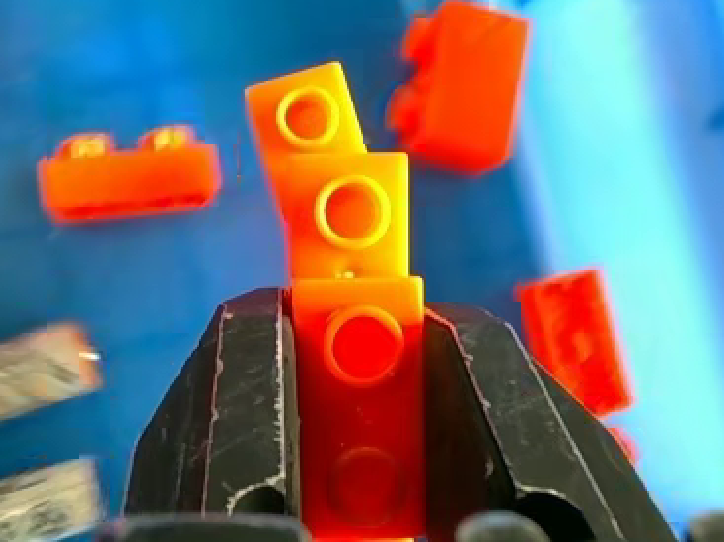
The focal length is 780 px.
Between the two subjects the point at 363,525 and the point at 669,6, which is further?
the point at 669,6

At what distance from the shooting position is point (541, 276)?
0.558 ft

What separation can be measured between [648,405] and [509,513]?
101mm

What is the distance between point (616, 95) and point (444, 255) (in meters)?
0.04

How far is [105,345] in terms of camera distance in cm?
14.4

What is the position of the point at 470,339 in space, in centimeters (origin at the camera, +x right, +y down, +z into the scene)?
(1.2, 0.8, 8.6)

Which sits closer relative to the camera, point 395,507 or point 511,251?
point 395,507

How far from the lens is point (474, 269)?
0.546 ft

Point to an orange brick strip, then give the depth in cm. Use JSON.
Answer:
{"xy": [346, 251], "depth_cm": 10.1}

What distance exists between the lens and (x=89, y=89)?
14.9 cm

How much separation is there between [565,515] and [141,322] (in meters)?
0.10

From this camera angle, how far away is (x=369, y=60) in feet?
0.54

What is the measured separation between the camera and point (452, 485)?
0.08 metres

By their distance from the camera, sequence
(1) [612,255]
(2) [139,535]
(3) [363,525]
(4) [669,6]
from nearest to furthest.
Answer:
(2) [139,535] < (3) [363,525] < (4) [669,6] < (1) [612,255]

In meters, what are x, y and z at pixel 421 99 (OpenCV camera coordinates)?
(0.011, -0.034, 0.156)

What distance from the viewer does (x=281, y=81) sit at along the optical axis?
109 mm

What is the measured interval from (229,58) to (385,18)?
0.04m

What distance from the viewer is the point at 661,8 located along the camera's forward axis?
0.13 metres
